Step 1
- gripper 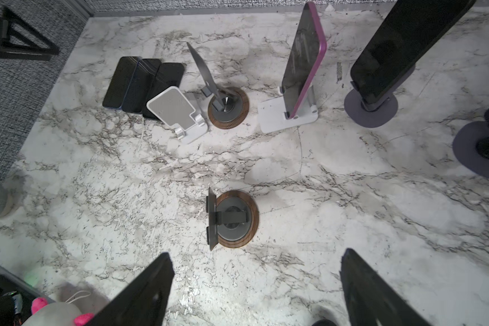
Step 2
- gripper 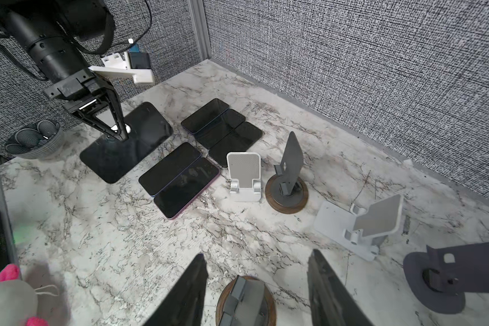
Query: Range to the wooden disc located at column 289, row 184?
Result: about 13.8in
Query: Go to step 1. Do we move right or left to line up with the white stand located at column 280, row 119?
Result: right
